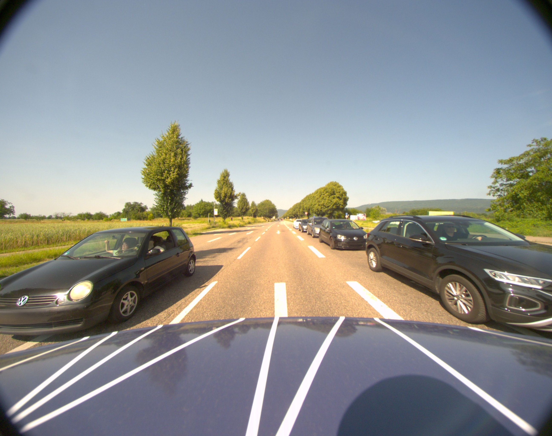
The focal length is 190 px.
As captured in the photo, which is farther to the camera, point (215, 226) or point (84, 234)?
point (215, 226)

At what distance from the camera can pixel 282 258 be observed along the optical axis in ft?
26.0

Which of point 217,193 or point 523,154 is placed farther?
point 217,193

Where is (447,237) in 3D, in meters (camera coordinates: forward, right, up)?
(4.12, 3.62, -0.37)

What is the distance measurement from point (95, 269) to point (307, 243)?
1030cm

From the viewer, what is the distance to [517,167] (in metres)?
22.2

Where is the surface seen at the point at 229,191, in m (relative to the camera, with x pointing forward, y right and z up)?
(36.85, -9.11, 5.50)

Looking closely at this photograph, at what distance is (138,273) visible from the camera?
3.33 metres

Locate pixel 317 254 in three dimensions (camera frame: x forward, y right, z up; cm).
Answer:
(877, 183, -154)

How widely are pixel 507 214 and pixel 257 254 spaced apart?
30.2 m

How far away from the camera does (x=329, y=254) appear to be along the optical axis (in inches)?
341

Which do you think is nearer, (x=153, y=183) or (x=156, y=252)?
(x=156, y=252)

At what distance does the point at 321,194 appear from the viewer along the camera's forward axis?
79818 millimetres

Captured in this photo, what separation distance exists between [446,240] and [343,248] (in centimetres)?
453

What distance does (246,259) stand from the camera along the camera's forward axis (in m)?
8.03

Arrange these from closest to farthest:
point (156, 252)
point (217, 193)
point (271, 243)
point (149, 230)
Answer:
point (156, 252) < point (271, 243) < point (149, 230) < point (217, 193)

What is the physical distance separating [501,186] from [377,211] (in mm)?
56476

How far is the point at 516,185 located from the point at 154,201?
129 feet

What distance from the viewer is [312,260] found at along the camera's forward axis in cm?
748

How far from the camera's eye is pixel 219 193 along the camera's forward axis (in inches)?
1482

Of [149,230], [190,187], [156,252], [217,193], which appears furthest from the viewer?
[217,193]

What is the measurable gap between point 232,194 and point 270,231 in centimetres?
1716

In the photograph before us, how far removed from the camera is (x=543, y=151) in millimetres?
20347
